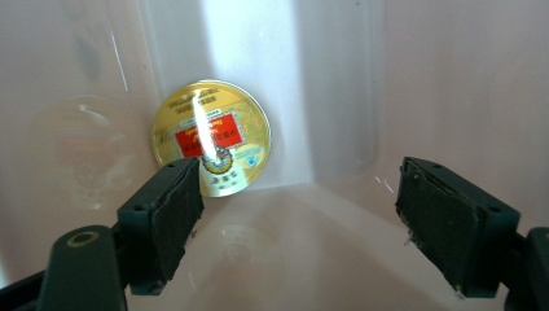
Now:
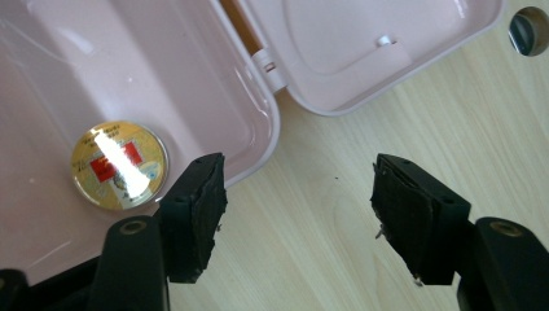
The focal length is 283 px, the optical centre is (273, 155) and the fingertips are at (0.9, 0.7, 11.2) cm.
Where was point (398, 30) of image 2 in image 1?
out of view
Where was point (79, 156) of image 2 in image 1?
[163, 122]
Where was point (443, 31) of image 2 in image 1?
out of view
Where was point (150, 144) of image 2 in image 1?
[255, 121]
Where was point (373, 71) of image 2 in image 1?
out of view
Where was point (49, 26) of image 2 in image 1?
out of view
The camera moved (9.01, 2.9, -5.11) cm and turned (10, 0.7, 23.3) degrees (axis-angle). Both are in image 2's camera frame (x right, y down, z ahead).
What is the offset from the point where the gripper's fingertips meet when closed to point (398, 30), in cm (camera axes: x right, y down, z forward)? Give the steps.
Same point in image 1: out of view, so can't triangulate
Depth by eye ≈ 17.5 cm
Right of the camera = (x - centre x) · depth / focal length = (398 - 273) · 17.5 / 283 = 7.7 cm
Down from the camera = (y - centre y) · depth / focal length = (30 - 155) · 17.5 / 283 = -7.7 cm
From the fingertips = (right, down, depth) - fingertips = (7.7, -7.7, 17.5) - (0.9, 0.7, 11.2) = (6.8, -8.4, 6.3) cm
If I closed now, would that point be between the fingertips? no
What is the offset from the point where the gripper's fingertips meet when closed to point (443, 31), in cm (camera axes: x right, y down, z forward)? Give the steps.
Same point in image 1: out of view, so can't triangulate
Depth by eye ≈ 18.0 cm
Right of the camera = (x - centre x) · depth / focal length = (443 - 273) · 18.0 / 283 = 10.8 cm
Down from the camera = (y - centre y) · depth / focal length = (31 - 155) · 18.0 / 283 = -7.9 cm
From the fingertips = (right, down, depth) - fingertips = (10.8, -7.9, 18.0) - (0.9, 0.7, 11.2) = (9.9, -8.6, 6.8) cm
If I closed now, would that point be between the fingertips? no
